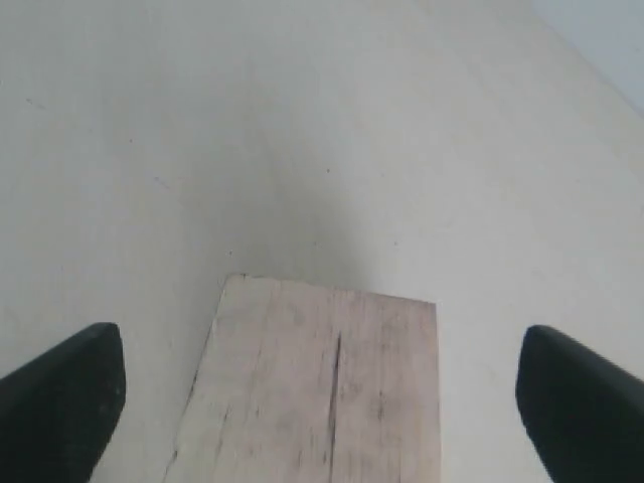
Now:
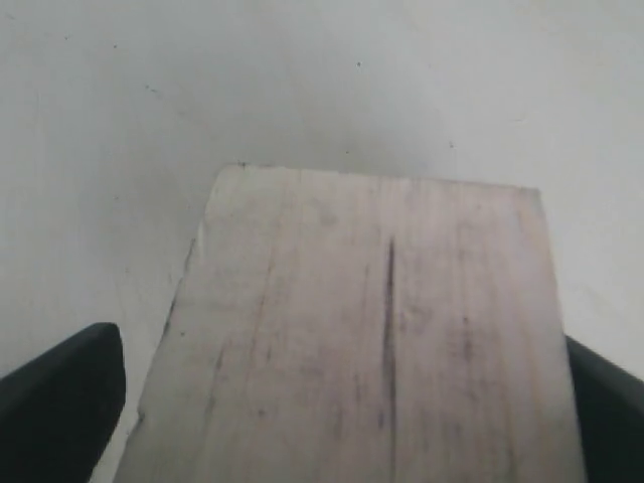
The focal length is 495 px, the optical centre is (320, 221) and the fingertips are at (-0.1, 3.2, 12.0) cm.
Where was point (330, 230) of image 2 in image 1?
[300, 327]
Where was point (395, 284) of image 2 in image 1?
[340, 366]
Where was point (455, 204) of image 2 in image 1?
[382, 311]
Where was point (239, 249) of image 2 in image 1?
[240, 338]
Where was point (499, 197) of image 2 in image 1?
[410, 308]
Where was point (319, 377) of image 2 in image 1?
[288, 429]
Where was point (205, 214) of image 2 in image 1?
[217, 311]
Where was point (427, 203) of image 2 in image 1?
[364, 310]
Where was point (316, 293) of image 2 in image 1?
[289, 371]
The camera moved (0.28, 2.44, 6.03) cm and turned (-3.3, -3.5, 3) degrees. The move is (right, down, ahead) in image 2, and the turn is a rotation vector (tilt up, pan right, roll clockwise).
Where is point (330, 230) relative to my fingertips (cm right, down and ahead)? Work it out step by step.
Match in image 1: (300, 327)
Lens distortion: small
With the camera's turn undone = (300, 327) rotated by (3.3, 3.5, -3) degrees = (335, 298)
Parallax in y = 298 - 230 = 68 px
Pixels from centre = 298 - 221 = 77 px
Depth = (focal length * move down - pixels from centre * move ahead) / parallax = (495 * 2.44 - 77 * 6.03) / 68 = (1207.8 - 464.31) / 68 = 743.49 / 68 = 10.9 cm
Right of the camera = (x - centre x) * depth / focal length = (330 - 320) * 10.9 / 495 = 0.2 cm
Down from the camera = (y - centre y) * depth / focal length = (230 - 221) * 10.9 / 495 = 0.2 cm
From the fingertips = (right, down, depth) - fingertips = (0.2, 0.2, 10.9) - (-0.1, 3.2, 12.0) = (0.3, -3.0, -1.1) cm
Would closing now pinch that exact spot? no
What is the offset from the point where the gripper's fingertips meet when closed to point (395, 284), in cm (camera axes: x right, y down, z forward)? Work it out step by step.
Match in image 1: (340, 366)
Lens distortion: small
With the camera's turn undone = (340, 366) rotated by (3.3, 3.5, -3) degrees = (377, 334)
Parallax in y = 334 - 284 = 50 px
Pixels from centre = 334 - 221 = 113 px
Depth = (focal length * move down - pixels from centre * move ahead) / parallax = (495 * 2.44 - 113 * 6.03) / 50 = (1207.8 - 681.39) / 50 = 526.41 / 50 = 10.5 cm
Right of the camera = (x - centre x) * depth / focal length = (395 - 320) * 10.5 / 495 = 1.6 cm
Down from the camera = (y - centre y) * depth / focal length = (284 - 221) * 10.5 / 495 = 1.3 cm
From the fingertips = (right, down, depth) - fingertips = (1.6, 1.3, 10.5) - (-0.1, 3.2, 12.0) = (1.7, -1.9, -1.5) cm
Would closing now pinch that exact spot? no
